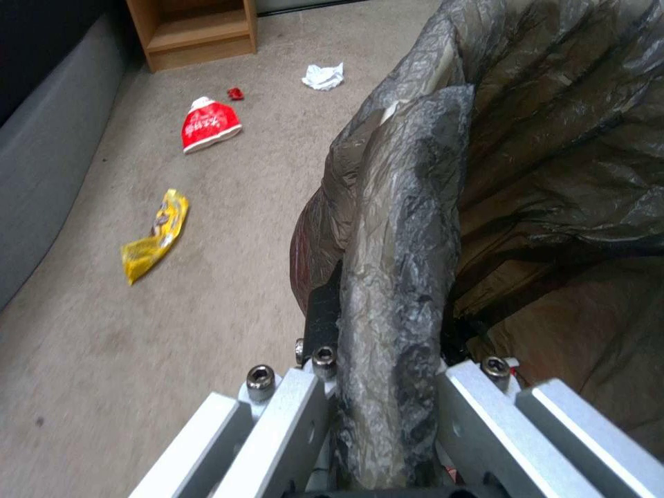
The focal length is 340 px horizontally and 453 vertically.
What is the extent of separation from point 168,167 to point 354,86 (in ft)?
1.80

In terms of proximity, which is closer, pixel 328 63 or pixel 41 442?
pixel 41 442

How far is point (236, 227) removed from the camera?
2.364 feet

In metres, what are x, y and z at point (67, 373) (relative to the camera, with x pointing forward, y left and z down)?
(0.563, 0.446, 0.155)

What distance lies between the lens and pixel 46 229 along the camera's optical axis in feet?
2.27

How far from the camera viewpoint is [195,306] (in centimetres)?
61.7

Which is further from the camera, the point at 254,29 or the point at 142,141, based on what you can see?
the point at 254,29

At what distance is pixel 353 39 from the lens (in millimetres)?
1178

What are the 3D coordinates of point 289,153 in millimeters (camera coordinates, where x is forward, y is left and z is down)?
(850, 104, -186)

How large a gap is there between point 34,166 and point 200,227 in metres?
0.32

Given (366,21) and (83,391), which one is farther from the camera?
(366,21)

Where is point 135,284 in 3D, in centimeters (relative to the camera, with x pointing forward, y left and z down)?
(65.6, 38.3, 4.8)

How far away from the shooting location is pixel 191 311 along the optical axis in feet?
2.01

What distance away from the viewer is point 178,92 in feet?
3.45

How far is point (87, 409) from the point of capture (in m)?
0.53

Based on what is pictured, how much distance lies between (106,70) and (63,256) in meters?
0.45

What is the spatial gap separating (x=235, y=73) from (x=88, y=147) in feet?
1.53

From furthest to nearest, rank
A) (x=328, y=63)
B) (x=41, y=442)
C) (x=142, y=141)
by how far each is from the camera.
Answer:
(x=328, y=63) > (x=142, y=141) > (x=41, y=442)

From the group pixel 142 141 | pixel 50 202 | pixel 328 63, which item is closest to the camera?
pixel 50 202

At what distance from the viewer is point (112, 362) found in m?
0.57

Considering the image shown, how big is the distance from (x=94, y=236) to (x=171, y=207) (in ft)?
0.57

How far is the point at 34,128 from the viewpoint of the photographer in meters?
0.67

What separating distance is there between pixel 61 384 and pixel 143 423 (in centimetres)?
17.5
